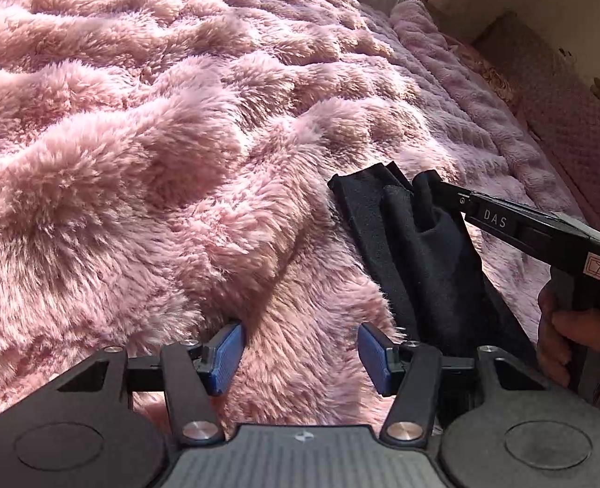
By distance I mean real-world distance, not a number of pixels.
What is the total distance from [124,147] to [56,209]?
0.043 metres

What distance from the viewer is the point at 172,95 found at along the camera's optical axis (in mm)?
185

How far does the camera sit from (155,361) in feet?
0.309

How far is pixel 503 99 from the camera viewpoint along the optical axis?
4.149 feet

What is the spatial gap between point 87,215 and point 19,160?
0.143 ft

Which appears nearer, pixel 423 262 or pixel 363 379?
pixel 363 379

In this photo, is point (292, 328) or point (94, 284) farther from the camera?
point (292, 328)

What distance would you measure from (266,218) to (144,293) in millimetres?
74

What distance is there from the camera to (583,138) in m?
1.298

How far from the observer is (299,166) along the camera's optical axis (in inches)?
8.72

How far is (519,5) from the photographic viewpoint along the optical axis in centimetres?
141.6

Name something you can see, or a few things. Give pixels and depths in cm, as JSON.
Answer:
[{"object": "fluffy pink blanket", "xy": [138, 158], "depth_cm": 14.6}, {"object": "black pants", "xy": [423, 257], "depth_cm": 21.5}, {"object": "padded headboard", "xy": [581, 121], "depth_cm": 129.0}]

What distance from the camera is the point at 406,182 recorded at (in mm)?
282

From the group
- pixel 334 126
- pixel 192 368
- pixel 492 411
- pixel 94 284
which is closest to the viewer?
pixel 492 411

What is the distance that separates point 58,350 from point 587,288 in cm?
24.8

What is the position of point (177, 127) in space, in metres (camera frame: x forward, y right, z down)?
(0.167, -0.064, -0.060)

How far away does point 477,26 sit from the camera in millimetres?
1438

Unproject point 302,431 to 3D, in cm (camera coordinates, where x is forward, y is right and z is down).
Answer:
(6.2, 0.0, 3.7)
